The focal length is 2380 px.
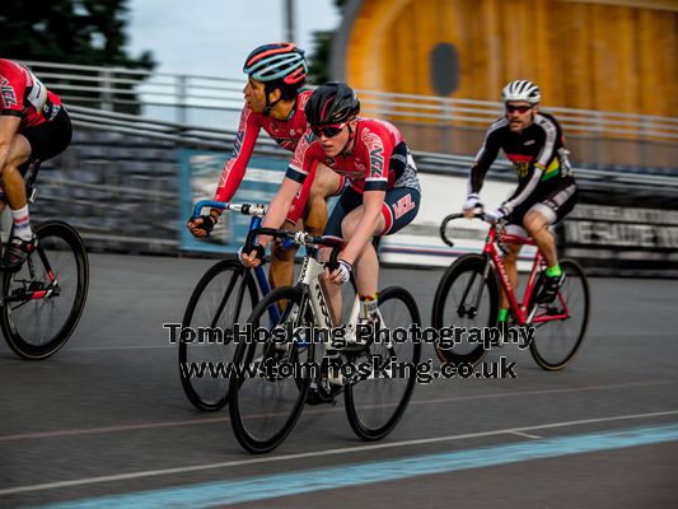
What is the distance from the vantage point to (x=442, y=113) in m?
50.9

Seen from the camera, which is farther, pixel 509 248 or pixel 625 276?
pixel 625 276

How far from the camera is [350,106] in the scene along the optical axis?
11625mm

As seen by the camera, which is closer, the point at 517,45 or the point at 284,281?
the point at 284,281

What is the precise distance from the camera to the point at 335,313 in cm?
1206

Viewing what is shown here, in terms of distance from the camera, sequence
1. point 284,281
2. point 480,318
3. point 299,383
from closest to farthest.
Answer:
1. point 299,383
2. point 284,281
3. point 480,318

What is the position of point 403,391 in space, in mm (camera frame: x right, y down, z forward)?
(348, 733, 12733)

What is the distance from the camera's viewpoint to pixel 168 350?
686 inches

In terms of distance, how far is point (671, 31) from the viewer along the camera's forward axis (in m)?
62.9

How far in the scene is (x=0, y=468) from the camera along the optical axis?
10171mm

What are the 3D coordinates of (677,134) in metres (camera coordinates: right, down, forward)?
(8.71, -3.09, 61.12)

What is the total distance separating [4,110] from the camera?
45.6 ft

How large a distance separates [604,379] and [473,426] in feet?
13.9

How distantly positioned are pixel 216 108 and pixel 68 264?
19.7 metres

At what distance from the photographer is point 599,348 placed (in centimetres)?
2127

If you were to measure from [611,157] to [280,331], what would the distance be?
138ft

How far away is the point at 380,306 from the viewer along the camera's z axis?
1241 cm

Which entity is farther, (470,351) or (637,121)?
(637,121)

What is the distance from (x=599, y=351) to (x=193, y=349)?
29.7 feet

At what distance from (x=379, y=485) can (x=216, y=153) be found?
66.7ft

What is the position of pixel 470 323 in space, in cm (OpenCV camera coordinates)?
(92, 49, 1675)

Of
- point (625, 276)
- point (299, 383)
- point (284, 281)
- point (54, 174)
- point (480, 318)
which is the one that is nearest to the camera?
point (299, 383)

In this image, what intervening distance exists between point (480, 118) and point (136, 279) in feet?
78.2
